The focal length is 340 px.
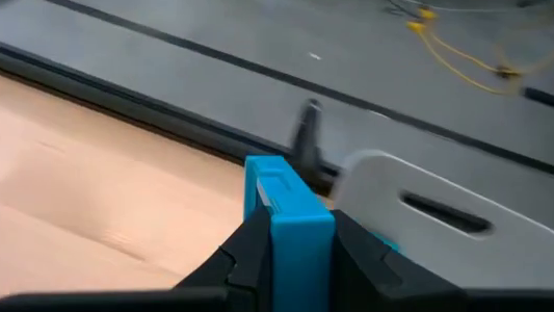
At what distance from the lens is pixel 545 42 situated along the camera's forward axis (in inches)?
108.81

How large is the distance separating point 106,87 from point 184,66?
143.7 centimetres

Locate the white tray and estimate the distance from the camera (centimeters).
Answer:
(454, 223), 21.7 centimeters

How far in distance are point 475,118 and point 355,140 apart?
0.810 meters

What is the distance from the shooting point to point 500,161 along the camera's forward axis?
67.13 inches

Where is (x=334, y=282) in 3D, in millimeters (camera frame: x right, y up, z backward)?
(14, -32, -84)

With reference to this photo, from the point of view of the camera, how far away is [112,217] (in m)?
0.226

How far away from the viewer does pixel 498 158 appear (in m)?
1.719

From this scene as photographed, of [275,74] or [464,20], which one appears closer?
[275,74]

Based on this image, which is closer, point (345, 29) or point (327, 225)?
point (327, 225)

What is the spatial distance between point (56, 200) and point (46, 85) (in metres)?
0.115

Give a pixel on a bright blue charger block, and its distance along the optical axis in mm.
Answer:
(288, 237), 81 mm

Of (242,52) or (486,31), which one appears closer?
(242,52)

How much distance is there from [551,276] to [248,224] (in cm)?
19.4

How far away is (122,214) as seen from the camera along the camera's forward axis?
8.99 inches

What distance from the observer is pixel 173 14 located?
1925 millimetres

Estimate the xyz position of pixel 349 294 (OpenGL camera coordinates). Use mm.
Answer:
(16, -30, -74)

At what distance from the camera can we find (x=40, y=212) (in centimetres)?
21.7

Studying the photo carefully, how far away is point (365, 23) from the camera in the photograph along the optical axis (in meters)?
2.336
